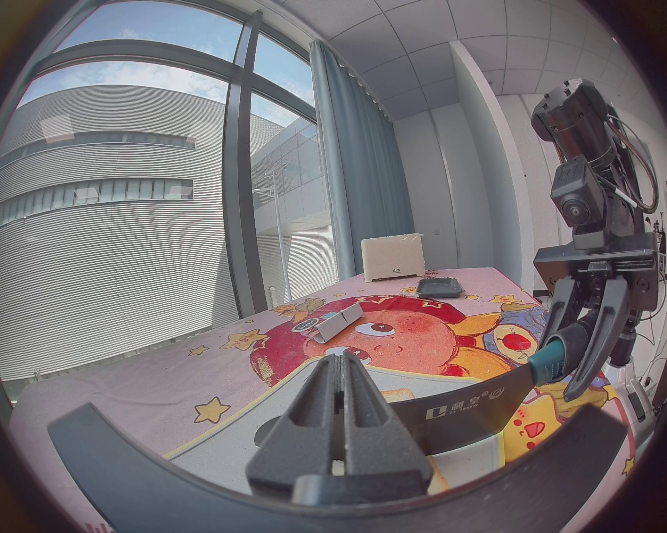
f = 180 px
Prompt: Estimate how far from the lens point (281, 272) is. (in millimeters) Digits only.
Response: 958

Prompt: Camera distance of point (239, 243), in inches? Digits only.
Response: 26.5

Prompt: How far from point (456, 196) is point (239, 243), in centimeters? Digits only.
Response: 280.8

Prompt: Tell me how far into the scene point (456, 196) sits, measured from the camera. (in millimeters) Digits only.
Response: 2219

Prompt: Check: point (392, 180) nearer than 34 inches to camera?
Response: No

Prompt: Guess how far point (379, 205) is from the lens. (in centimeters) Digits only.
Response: 166.5

